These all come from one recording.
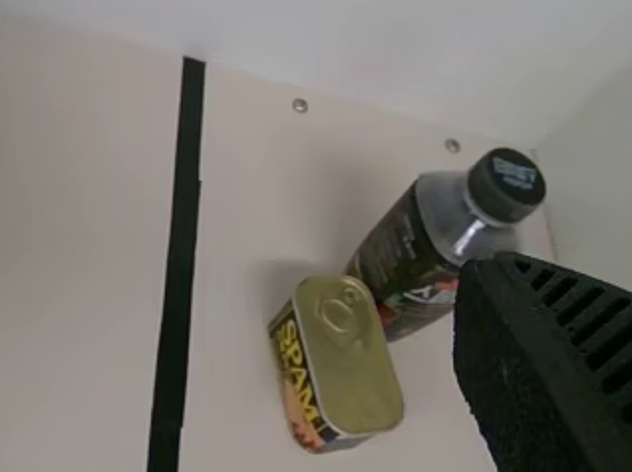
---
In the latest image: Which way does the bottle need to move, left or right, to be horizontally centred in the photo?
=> left
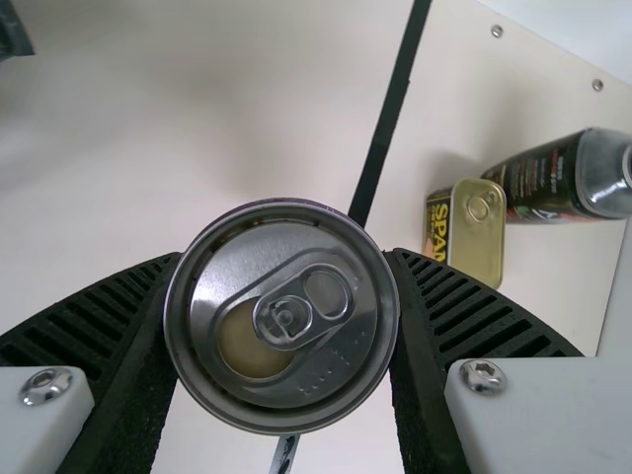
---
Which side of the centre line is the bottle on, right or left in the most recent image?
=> right
